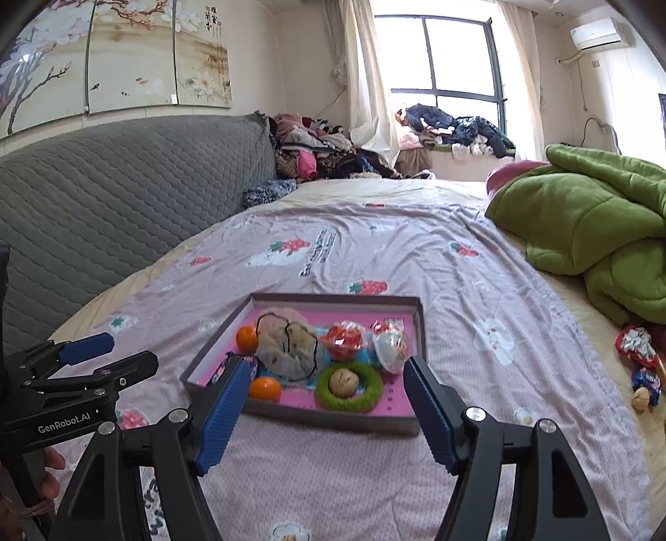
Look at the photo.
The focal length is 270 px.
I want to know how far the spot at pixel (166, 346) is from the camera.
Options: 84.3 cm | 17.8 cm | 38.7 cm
38.7 cm
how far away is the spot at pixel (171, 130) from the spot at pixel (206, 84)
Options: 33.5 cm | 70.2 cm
70.2 cm
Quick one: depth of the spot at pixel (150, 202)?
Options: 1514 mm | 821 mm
821 mm
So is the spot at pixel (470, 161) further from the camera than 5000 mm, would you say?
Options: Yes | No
No
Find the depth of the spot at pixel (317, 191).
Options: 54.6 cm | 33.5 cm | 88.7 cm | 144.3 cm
144.3 cm
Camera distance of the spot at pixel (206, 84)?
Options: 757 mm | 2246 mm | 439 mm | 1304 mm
1304 mm
